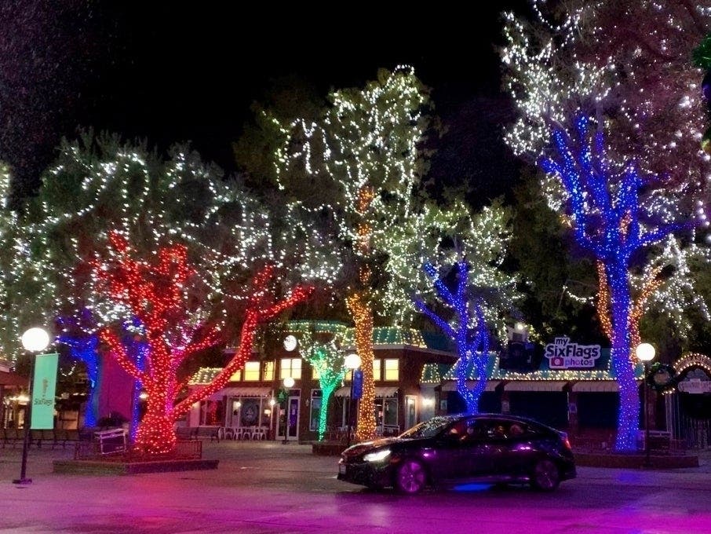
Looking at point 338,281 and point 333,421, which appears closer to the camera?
point 338,281

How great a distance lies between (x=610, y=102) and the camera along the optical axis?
24.7 meters

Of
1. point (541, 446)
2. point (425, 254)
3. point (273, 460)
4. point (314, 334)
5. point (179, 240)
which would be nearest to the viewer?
point (541, 446)

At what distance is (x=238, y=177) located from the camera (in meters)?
22.1

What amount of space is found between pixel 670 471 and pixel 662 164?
918 cm

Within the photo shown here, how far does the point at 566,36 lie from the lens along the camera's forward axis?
22922mm

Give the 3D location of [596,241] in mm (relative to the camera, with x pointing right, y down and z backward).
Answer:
(7453, -788, -26547)

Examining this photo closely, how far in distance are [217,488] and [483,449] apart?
5077 millimetres

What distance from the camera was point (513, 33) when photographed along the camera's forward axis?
25.8 m

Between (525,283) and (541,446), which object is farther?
(525,283)

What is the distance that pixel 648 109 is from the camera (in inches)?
707

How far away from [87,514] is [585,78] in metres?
18.5

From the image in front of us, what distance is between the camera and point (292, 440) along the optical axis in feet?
146

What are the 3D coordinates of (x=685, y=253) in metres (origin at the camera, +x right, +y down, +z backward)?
(11.18, -0.47, -29.12)

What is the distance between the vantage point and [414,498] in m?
14.9

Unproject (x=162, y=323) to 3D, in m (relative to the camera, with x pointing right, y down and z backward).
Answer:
(-4.67, 1.38, -20.81)

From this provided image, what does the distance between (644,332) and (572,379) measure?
442 cm

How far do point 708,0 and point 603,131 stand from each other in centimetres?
965

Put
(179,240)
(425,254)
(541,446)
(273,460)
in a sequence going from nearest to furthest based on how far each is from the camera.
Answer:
(541,446), (179,240), (273,460), (425,254)

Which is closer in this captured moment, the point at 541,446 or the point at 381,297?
the point at 541,446

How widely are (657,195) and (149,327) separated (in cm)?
1473

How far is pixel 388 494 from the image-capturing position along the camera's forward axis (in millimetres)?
15570

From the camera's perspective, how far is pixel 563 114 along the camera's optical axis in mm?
25797
